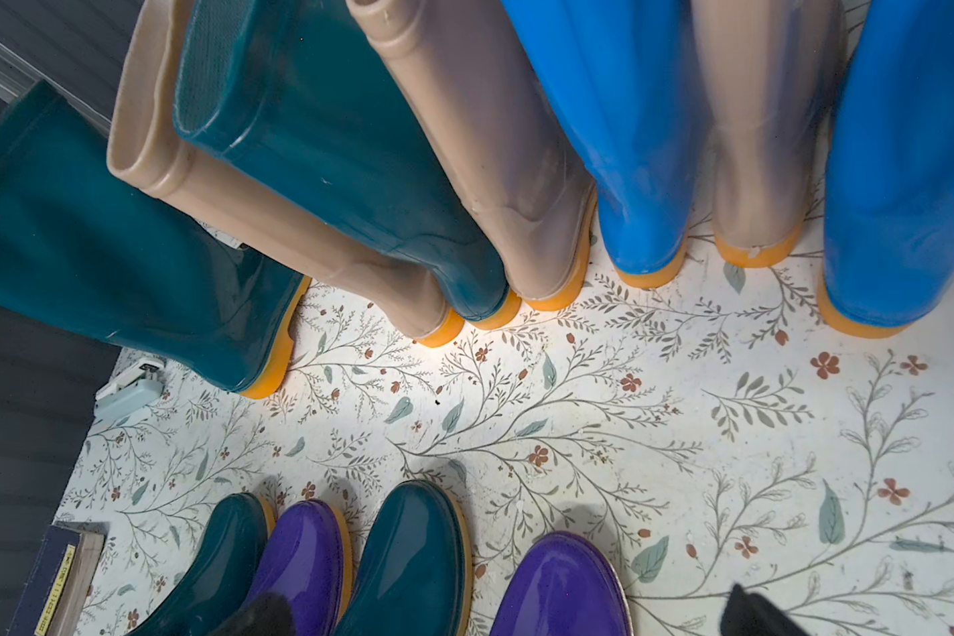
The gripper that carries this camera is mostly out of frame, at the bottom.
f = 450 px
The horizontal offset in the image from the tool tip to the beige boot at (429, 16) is 1.3 in left.
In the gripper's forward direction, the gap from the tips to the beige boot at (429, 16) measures 5.7 in.
